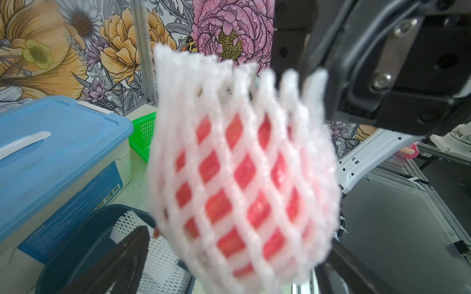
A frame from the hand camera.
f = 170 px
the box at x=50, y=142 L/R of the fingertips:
left
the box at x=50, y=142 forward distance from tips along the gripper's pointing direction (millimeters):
215
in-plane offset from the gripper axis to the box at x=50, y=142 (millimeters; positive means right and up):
[-339, -54]
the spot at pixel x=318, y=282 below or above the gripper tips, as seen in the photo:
below
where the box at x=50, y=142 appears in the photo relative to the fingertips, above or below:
above
